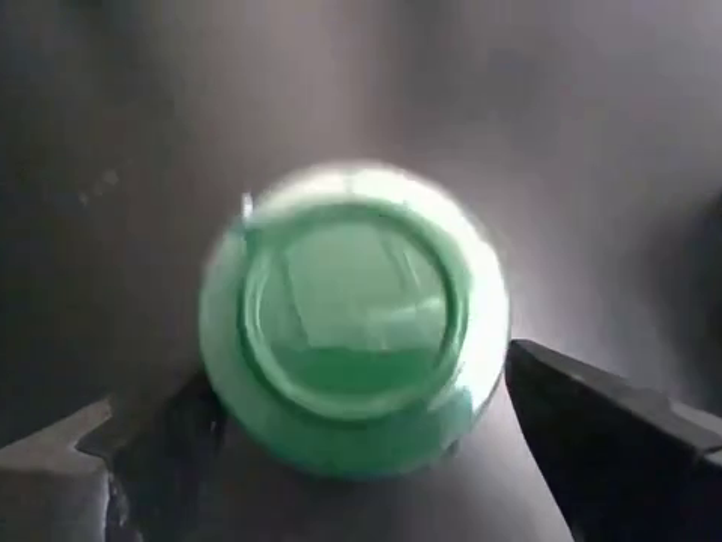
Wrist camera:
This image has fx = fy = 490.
By how much, and which way, is the green lid seen at (354, 318) off to the side of the gripper? Tell me briefly.
Just about 0.2 in to the left.
What vertical offset, in the gripper frame, lies between the green lid seen at (354, 318) and the gripper's approach axis? Tell me briefly.
Around 0.9 in up, I think.
